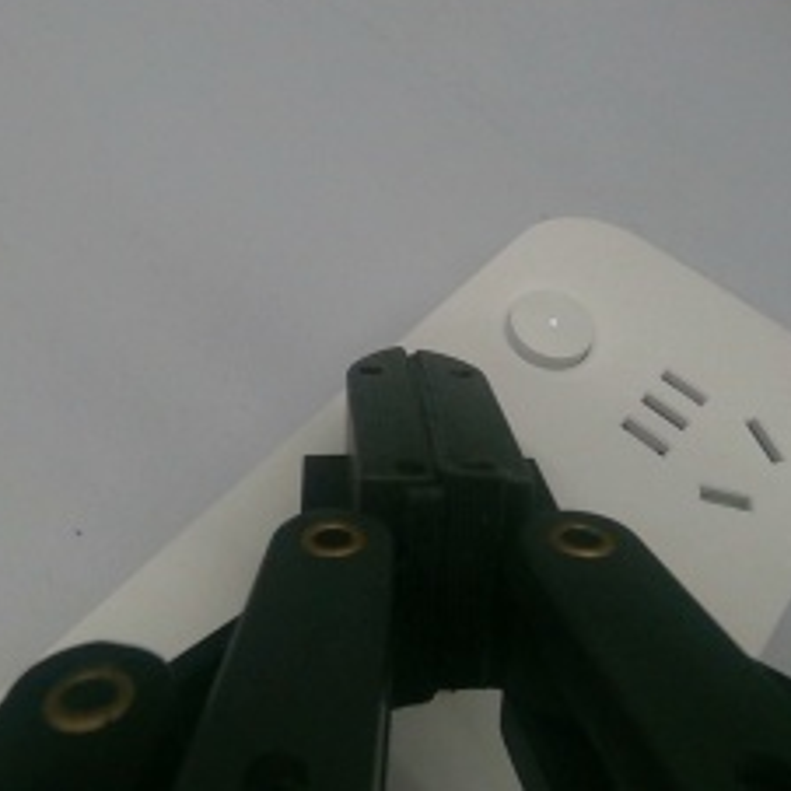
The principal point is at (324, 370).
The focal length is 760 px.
1. x, y, z in inches of the round button relative to the camera (x right, y down, z forward)?
(1.5, -0.3, 5.2)
2. Give the power strip's coordinates in the camera frame, in inches, with axes x right, y down, z forward.
(2.4, 0.4, 4.9)
